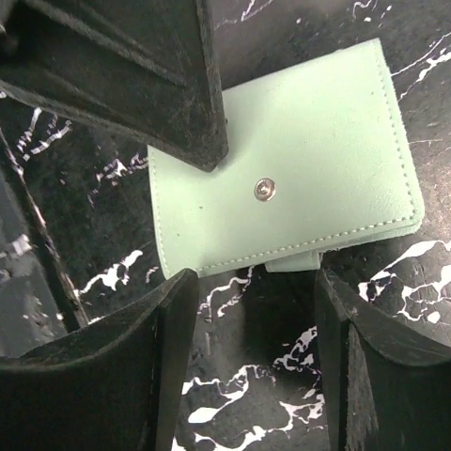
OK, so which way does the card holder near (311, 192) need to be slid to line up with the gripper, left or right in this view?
Left

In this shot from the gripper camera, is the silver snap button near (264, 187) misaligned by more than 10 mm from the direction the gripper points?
Yes

